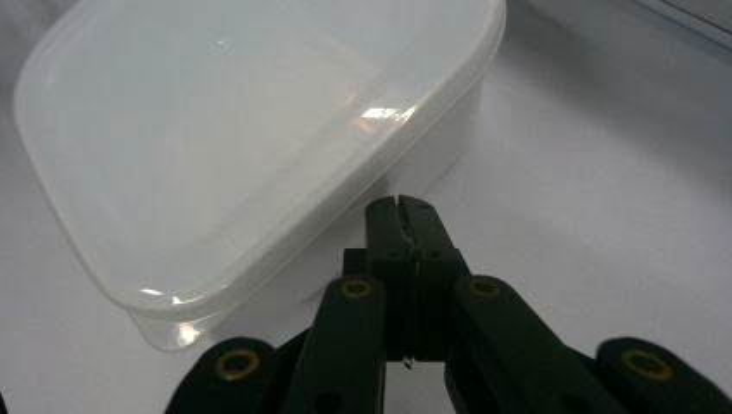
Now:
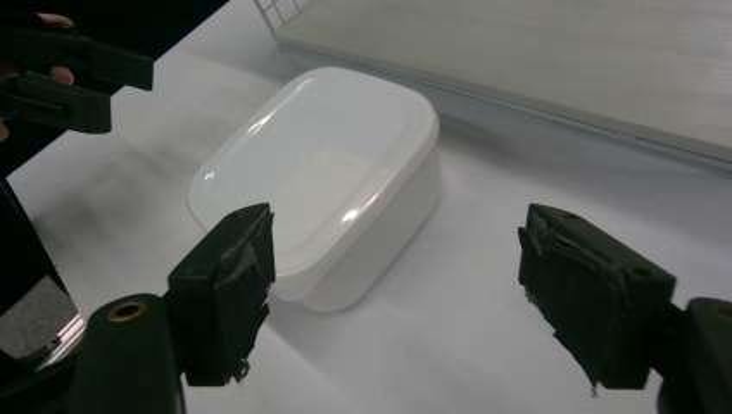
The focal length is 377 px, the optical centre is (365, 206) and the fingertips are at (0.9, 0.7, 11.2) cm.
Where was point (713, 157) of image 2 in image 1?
out of view
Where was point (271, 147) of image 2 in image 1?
[169, 24]
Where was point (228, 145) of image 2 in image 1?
[82, 13]
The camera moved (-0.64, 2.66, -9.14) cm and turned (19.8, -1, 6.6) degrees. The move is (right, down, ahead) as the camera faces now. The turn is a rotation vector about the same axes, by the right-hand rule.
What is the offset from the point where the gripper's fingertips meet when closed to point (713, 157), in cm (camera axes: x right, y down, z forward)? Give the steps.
Same point in image 1: out of view, so can't triangulate
Estimated depth ≈ 18.9 cm
Right of the camera ≈ 17.7 cm
Down from the camera ≈ -2.5 cm
Offset = (right, down, depth) - fingertips = (17.7, -2.5, 18.9) - (0.9, 0.7, 11.2) = (16.8, -3.2, 7.7) cm
If I closed now, would that point be between the fingertips? no
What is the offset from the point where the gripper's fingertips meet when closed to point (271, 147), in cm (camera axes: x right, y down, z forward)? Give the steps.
Same point in image 1: (169, 24)
Lens distortion: small
With the camera's turn undone = (169, 24) rotated by (-19.8, 1, -6.6) degrees = (183, 188)
Disparity in x = 183 - 271 = -88 px
Pixels from centre = 183 - 365 = -182 px
Depth = (focal length × move right - pixels from centre × move ahead) / disparity = (377 × (-0.64) - (-182) × (-9.14)) / (-88) = (-241.28 - 1663.48) / (-88) = -1904.76 / (-88) = 21.6 cm
Right of the camera = (x - centre x) × depth / focal length = (271 - 365) × 21.6 / 377 = -5.4 cm
Down from the camera = (y - centre y) × depth / focal length = (147 - 206) × 21.6 / 377 = -3.4 cm
Offset = (right, down, depth) - fingertips = (-5.4, -3.4, 21.6) - (0.9, 0.7, 11.2) = (-6.3, -4.1, 10.4) cm
If I closed now, would that point be between the fingertips? no
